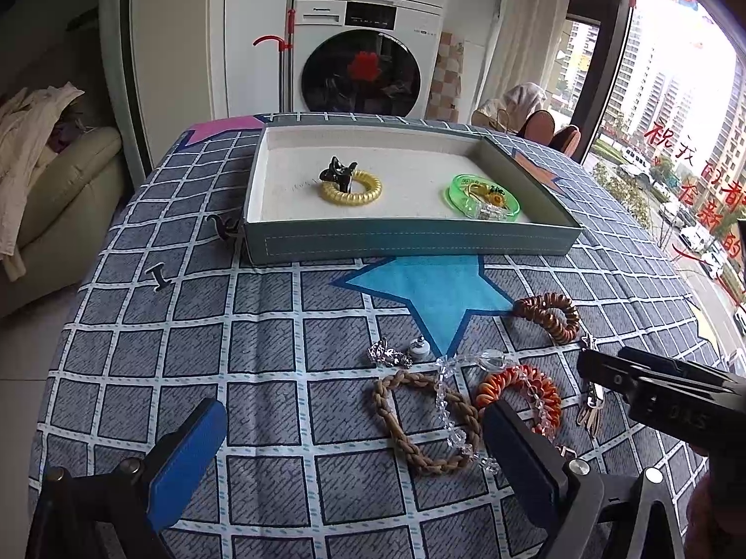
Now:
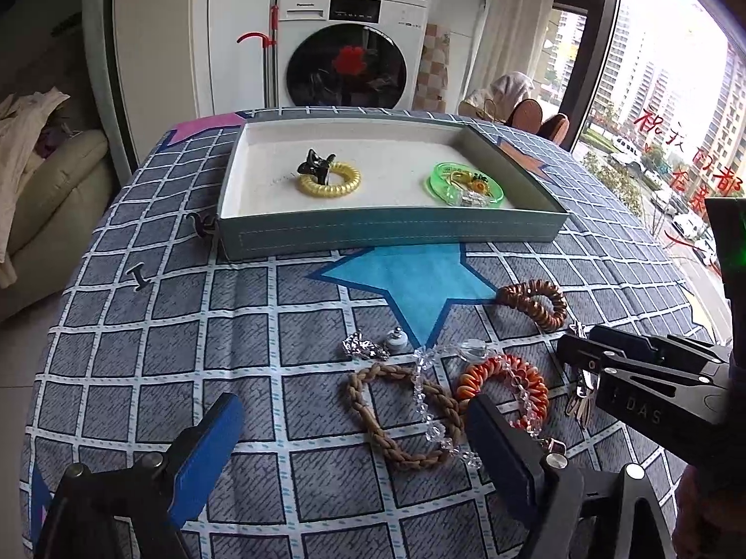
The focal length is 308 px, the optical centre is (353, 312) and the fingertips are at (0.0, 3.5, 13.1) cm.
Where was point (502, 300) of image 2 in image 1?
[519, 312]
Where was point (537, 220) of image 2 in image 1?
[551, 234]
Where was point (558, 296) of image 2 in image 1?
[571, 309]
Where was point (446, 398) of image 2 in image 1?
[467, 406]
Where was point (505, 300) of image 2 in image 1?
[521, 312]
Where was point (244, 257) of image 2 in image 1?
[268, 262]
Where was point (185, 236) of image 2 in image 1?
[206, 238]
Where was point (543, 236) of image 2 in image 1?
[557, 250]
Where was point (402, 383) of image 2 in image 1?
[424, 391]
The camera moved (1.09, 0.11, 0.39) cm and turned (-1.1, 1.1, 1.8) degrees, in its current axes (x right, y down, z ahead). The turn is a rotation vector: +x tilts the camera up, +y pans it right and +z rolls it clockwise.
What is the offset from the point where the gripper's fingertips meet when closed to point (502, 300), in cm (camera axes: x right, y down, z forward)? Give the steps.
In image 1: (519, 312)
Lens distortion: too large to triangulate
Depth ≈ 18.5 cm
Right of the camera ≈ 9.8 cm
Down from the camera ≈ -0.8 cm
Offset = (right, down, depth) - fingertips = (9.8, -0.8, 18.5) - (0.0, 3.5, 13.1) = (9.8, -4.3, 5.4) cm
Is that point where the fingertips would close? no
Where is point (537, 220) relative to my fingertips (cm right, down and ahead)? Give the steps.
In image 1: (551, 234)
Lens distortion: too large to triangulate
Depth ≈ 22.2 cm
Right of the camera ≈ 15.8 cm
Down from the camera ≈ -7.9 cm
Offset = (right, down, depth) - fingertips = (15.8, -7.9, 22.2) - (0.0, 3.5, 13.1) = (15.8, -11.4, 9.1) cm
Is that point where the fingertips would close? no
